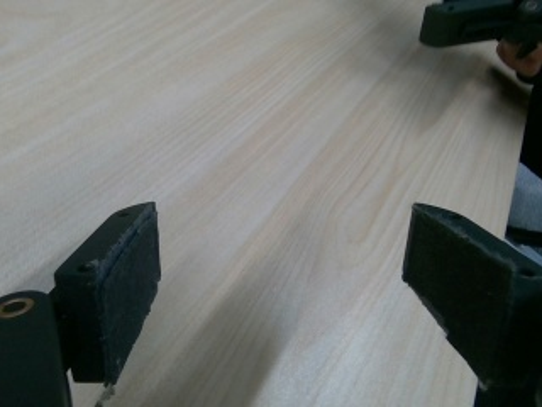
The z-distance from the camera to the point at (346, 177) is 17.8 cm.
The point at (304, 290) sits 13.7 cm from the camera.
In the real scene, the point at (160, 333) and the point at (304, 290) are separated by 5.4 cm, point to point.
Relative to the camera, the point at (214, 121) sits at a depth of 16.3 cm.
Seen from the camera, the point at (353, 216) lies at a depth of 16.7 cm.
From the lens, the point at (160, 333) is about 11.0 cm away.
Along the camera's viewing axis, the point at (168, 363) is 10.6 cm out.
